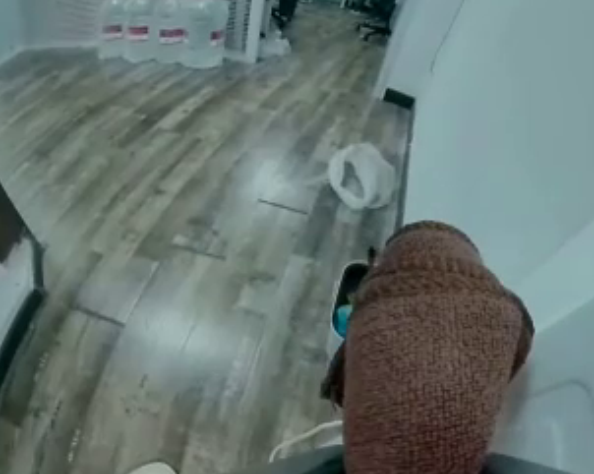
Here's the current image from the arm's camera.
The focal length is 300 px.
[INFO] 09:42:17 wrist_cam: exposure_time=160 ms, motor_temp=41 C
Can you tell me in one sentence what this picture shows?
A brown knitted cloth is held up close to the camera above a wood-look floor, with a pale wall on the right and large clear bottles standing in the background.
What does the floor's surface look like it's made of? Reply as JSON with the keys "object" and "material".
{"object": "floor", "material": "wood or wood-look planks"}
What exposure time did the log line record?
160 ms
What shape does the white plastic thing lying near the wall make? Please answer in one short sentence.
It forms a rough ring with an opening in the middle.
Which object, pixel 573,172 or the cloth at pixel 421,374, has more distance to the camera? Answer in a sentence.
Pixel 573,172 is further away.
